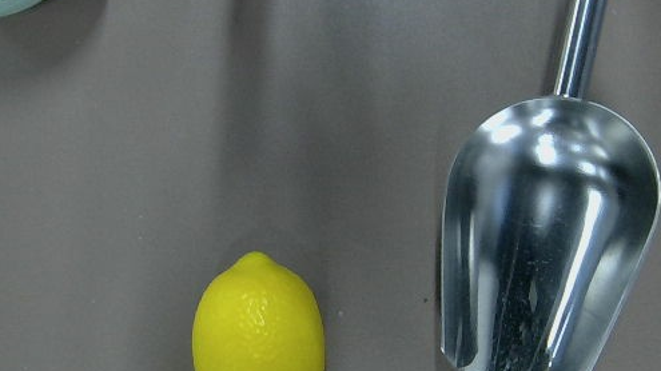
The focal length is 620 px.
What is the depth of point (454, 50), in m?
0.350
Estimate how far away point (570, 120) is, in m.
0.295
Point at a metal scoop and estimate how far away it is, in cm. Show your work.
Position in the image: (550, 211)
Endpoints: (487, 120), (660, 190)
Span in pixels = √((660 − 487)² + (190 − 120)²) = 187 px
Physical span ≈ 8.5 cm
Depth = focal length × physical span ÷ span in pixels = 620 × 8.5 ÷ 187 = 28.2 cm
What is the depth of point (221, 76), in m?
0.364
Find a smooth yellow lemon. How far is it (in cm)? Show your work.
Position in the image: (257, 322)
Endpoints: (192, 352), (323, 352)
Span in pixels = 323 − 192 = 131 px
Physical span ≈ 6.2 cm
Depth = focal length × physical span ÷ span in pixels = 620 × 6.2 ÷ 131 = 29.3 cm
